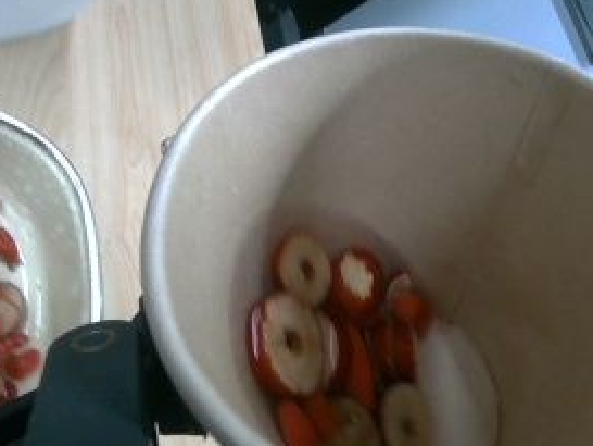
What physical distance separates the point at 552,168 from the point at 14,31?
359 millimetres

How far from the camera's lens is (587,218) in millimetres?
84

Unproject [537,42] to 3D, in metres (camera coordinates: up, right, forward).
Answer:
(0.536, 0.714, 1.305)

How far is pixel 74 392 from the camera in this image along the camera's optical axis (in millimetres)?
64

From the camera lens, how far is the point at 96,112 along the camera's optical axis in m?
0.381

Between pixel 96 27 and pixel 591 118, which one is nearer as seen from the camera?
pixel 591 118

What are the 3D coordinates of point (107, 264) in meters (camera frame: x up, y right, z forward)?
(-0.028, -0.129, 0.346)

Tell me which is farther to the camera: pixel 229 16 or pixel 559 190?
pixel 229 16

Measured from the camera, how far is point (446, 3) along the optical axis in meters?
1.480

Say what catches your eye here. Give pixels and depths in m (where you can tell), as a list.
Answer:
- cup [442,246]
- bowl [61,223]: 0.205 m

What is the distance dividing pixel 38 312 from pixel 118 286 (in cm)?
14.4

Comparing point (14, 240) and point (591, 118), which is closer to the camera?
point (591, 118)

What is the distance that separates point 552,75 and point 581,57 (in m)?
1.420

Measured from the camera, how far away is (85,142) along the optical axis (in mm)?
365

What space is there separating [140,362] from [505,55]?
8.2 centimetres

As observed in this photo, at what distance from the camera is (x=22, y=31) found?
13.41 inches

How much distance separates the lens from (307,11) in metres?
1.630

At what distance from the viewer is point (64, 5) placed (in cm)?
33.6
